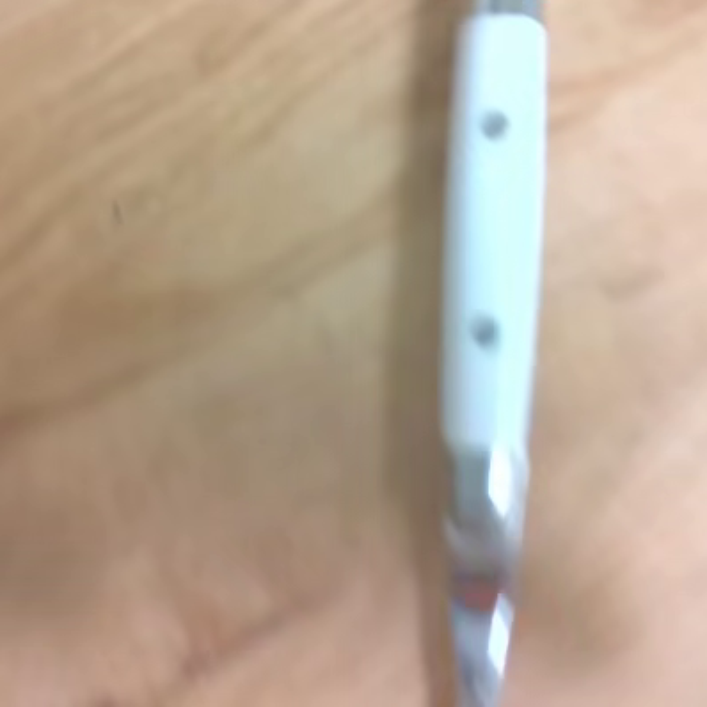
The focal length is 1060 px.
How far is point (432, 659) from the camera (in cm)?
18.8
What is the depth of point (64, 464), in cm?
19.7
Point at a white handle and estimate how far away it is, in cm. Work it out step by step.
Pixel: (494, 201)
Edges: (486, 450), (501, 15)
Size in pixels = sqrt((501 - 486)**2 + (450 - 15)**2) = 435 px
Real size ~ 7.5 cm
Depth = focal length * real size / size in pixels = 1060 * 7.5 / 435 = 18.3 cm
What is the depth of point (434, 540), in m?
0.190
